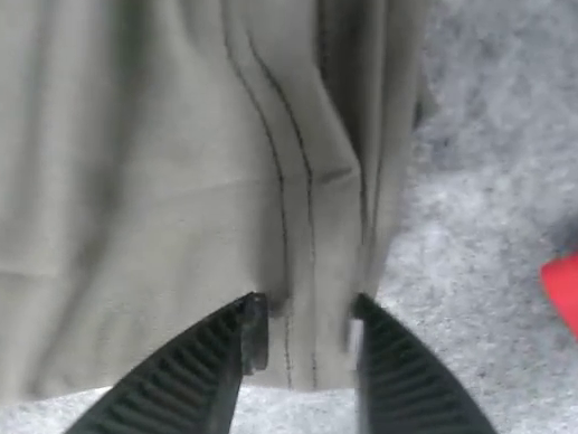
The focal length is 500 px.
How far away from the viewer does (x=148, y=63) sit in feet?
0.40

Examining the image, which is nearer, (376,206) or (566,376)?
(376,206)

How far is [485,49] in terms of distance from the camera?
11.9 cm

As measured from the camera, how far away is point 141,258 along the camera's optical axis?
154 millimetres

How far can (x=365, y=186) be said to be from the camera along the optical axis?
0.13 metres

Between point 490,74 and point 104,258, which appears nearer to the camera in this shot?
point 490,74

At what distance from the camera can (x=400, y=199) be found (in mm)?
141

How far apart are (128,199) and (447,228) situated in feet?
0.31

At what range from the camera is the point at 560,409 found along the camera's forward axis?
20.3 cm

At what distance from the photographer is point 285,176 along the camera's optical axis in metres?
0.13

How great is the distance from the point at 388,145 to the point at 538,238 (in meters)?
0.06

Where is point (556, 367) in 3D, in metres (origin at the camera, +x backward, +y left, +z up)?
(-0.187, -0.101, -0.057)

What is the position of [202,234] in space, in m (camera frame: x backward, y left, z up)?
(-0.147, 0.025, -0.005)

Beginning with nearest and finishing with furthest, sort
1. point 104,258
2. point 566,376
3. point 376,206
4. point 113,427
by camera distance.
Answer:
point 113,427, point 376,206, point 104,258, point 566,376

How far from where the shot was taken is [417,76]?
0.12 m

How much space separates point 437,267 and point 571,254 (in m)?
0.04

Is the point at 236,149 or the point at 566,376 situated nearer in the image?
the point at 236,149

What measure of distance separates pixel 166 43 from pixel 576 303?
0.405ft

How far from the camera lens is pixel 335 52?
0.372ft

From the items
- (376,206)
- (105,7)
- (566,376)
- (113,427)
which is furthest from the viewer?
(566,376)

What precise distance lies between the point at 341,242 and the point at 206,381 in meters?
0.06

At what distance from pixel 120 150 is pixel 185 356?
2.31 inches

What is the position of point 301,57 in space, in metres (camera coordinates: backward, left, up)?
(-0.114, -0.003, 0.036)
